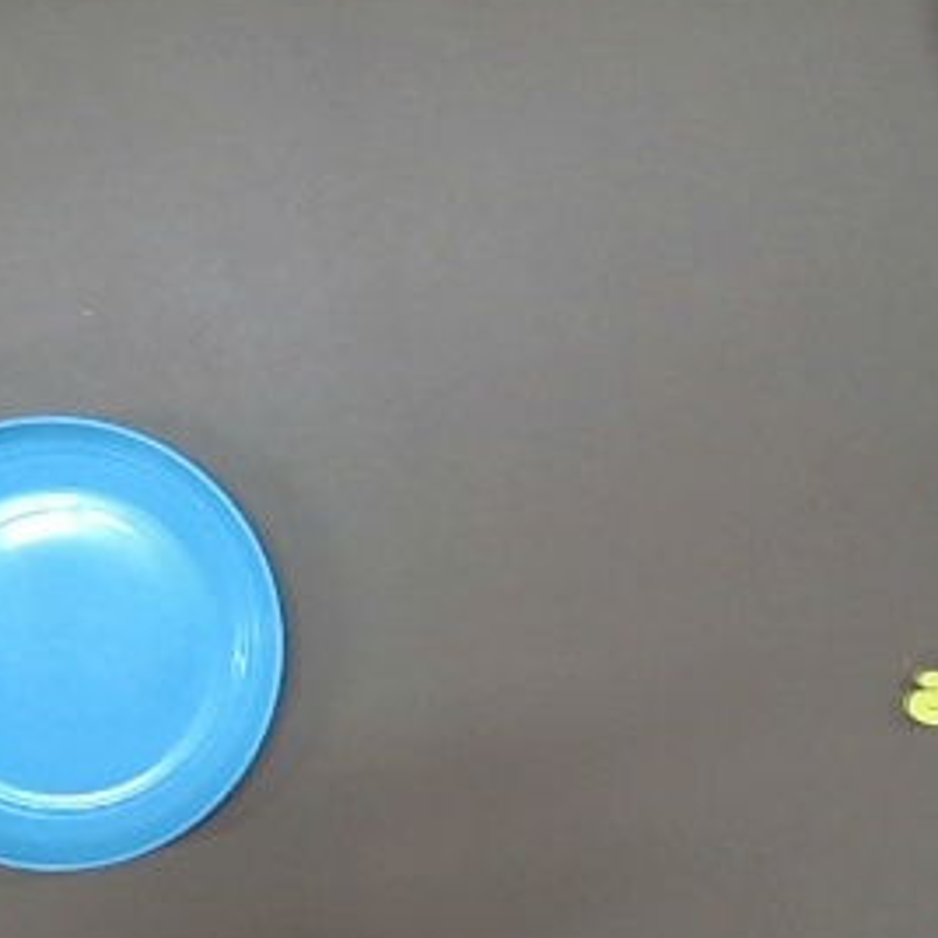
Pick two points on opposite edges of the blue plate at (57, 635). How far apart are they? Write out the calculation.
Real span ~ 19.8 cm
Opposite edges: (54, 418), (54, 869)
Span in pixels = 869 - 418 = 451 px
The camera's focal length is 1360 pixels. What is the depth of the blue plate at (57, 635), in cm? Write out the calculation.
Distance = focal length * real span / span in pixels = 1360 * 19.8 / 451 = 59.7 cm
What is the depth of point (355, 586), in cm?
61.4
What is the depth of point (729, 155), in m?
0.61
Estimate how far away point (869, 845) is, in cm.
62.9
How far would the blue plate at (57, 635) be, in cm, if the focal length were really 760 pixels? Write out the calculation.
Distance = focal length * real span / span in pixels = 760 * 19.8 / 451 = 33.4 cm
